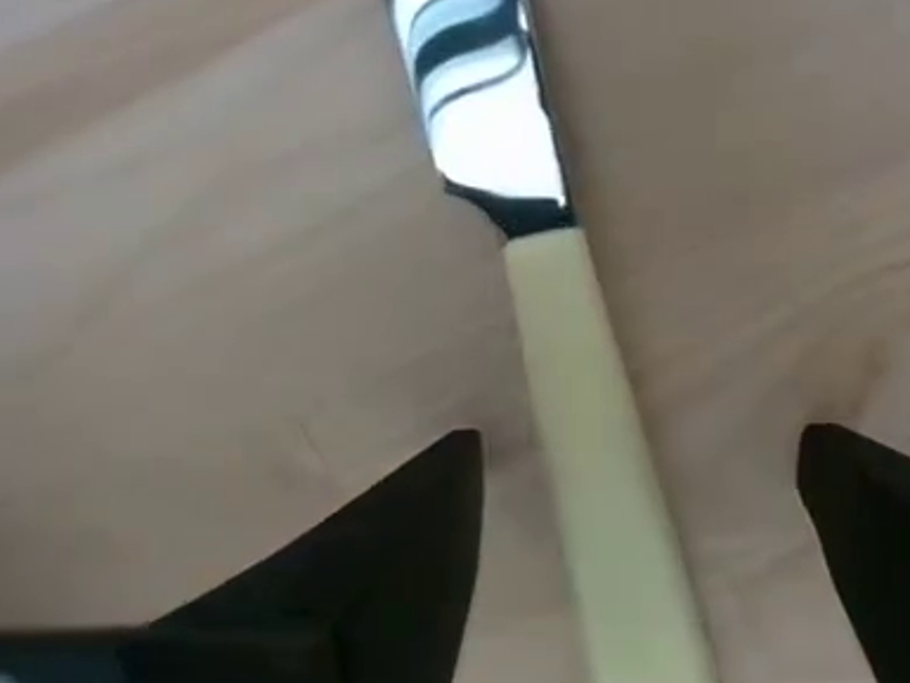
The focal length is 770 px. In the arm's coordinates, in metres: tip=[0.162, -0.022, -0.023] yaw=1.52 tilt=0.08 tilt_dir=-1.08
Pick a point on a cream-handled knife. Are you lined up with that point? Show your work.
Cream-handled knife: at (570, 405)
Spot straight below the gripper: (641, 450)
Gap right in the picture ~ -0.010 m
Gap up in the picture ~ 0.009 m
Picture right, in the arm's axes = (cos(yaw), sin(yaw)) = (cos(1.52), sin(1.52)) = (0.051, 0.999)
Picture up, in the arm's axes = (-sin(yaw), cos(yaw)) = (-0.999, 0.051)
Move = gap right * picture right + gap up * picture up = -0.010 * (0.051, 0.999) + 0.009 * (-0.999, 0.051) = (-0.010, -0.010) m
Goal = tip + move = (0.162, -0.022) + (-0.010, -0.010) = (0.152, -0.032) m
Length of the move = sqrt((-0.010)**2 + (-0.010)**2) = 0.014 m
Lined up (within 0.02 m)? 0.014 < 0.02, so yes
